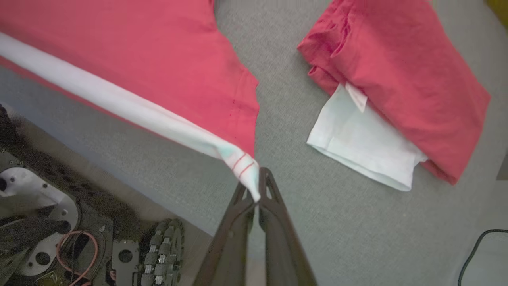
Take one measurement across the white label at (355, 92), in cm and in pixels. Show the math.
Real span ≈ 3.0 cm
Endpoints: (347, 82), (365, 106)
Apparent span = √((365 − 347)² + (106 − 82)²) = 30 px
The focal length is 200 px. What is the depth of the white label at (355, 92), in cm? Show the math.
Depth = focal length × real span / apparent span = 200 × 3.0 / 30 = 20.0 cm
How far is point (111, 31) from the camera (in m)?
0.152
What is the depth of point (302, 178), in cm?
21.7
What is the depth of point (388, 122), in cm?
21.5
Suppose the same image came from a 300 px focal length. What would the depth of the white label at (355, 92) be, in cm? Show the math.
Depth = focal length × real span / apparent span = 300 × 3.0 / 30 = 30.0 cm
